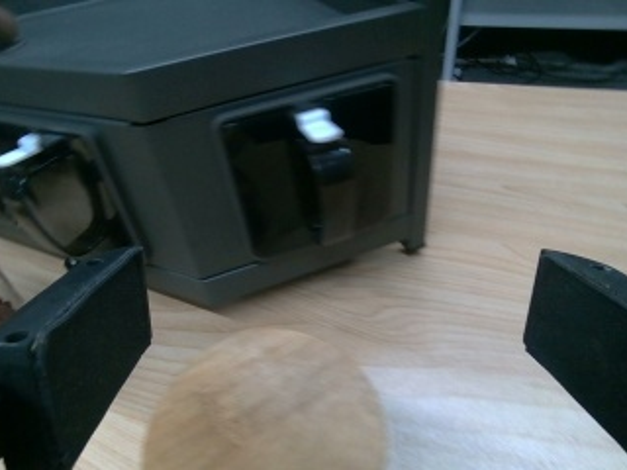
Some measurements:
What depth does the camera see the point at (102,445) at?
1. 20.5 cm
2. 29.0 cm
1
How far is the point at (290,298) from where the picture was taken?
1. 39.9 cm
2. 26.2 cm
2
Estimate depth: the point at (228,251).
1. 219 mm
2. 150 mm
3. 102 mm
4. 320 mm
1
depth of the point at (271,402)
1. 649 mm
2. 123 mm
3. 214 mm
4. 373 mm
2
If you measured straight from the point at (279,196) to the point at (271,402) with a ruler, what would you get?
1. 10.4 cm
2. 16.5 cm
1
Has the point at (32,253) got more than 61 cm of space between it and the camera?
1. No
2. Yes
1
